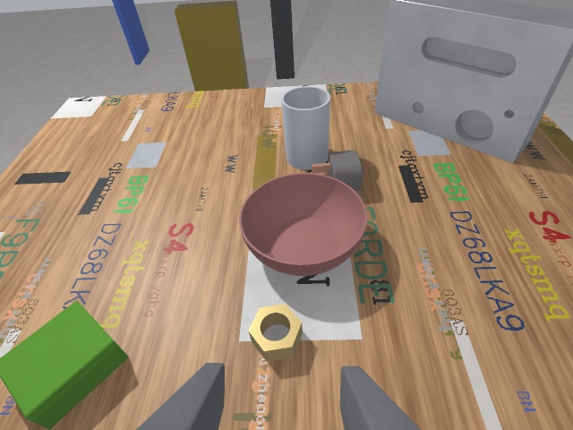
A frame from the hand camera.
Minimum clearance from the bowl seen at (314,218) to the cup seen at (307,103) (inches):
2.0
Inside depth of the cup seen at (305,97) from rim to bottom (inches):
2.7
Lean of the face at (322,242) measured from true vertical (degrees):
90
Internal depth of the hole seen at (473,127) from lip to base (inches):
0.6
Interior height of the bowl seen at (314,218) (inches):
1.4
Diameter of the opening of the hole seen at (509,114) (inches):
0.3
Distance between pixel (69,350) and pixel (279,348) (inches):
5.3
